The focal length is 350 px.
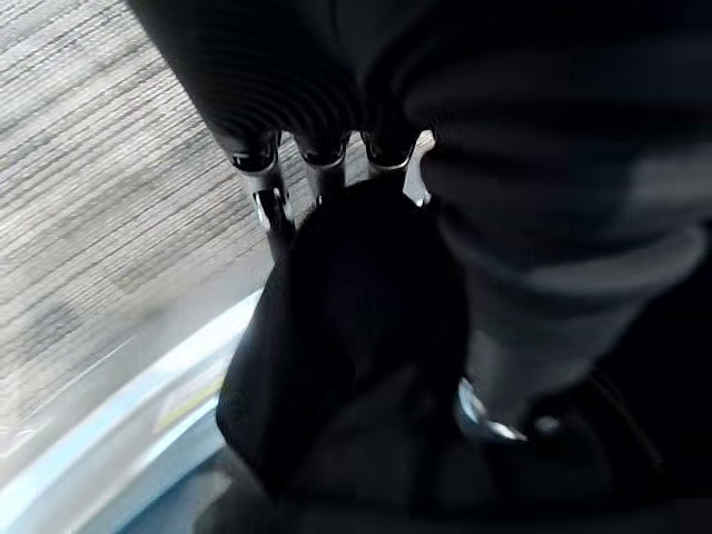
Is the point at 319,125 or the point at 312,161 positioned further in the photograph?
the point at 312,161

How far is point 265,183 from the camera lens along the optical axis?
12.5 cm

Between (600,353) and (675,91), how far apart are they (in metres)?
0.061

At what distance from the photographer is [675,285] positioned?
0.332ft

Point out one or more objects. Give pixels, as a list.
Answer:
- dark laundry (356, 335)

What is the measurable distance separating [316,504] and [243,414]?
1.42 inches

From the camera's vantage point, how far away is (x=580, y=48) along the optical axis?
1.64 inches

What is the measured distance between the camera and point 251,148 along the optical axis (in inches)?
4.12

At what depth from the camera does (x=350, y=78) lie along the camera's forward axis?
0.073 m

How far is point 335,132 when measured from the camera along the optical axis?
0.098 m

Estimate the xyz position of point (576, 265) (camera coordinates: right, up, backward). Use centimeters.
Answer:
(3.7, 0.4, -6.1)

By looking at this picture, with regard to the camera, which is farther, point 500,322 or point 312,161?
point 312,161

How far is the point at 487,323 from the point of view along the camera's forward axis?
78 mm

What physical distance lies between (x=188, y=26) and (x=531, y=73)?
0.057 meters

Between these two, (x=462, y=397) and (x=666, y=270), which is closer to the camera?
(x=666, y=270)

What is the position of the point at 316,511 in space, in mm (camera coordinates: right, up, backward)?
(-12, -56, -87)

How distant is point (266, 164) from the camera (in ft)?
0.380

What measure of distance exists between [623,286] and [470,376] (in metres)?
0.043
